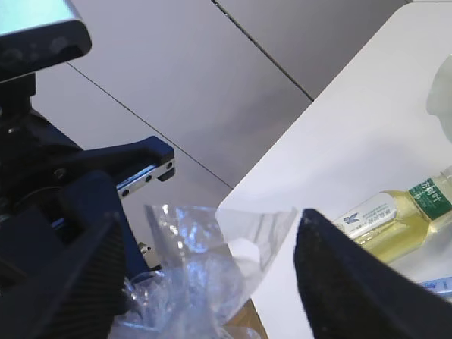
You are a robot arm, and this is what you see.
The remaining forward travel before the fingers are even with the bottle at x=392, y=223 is 0.260 meters.
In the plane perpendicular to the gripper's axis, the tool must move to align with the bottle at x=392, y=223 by 0.224 meters to the right and 0.198 meters down.
